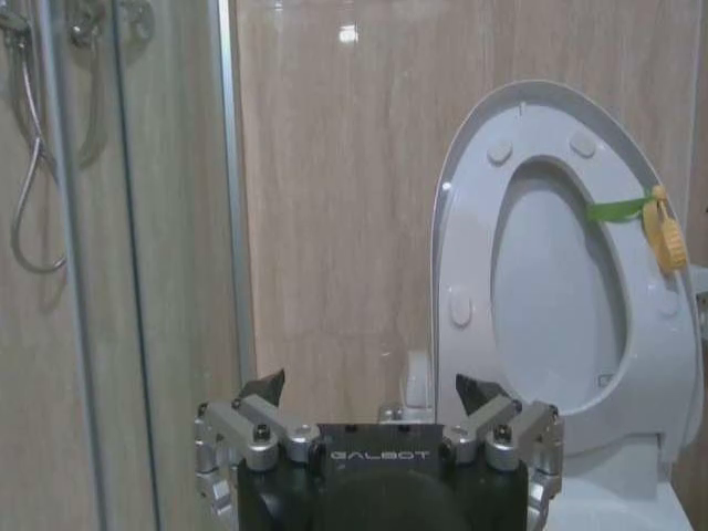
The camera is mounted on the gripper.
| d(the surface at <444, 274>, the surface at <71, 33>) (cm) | 51.1 |
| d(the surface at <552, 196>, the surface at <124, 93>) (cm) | 62.8 |
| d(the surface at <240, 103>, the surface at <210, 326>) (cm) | 37.8 |
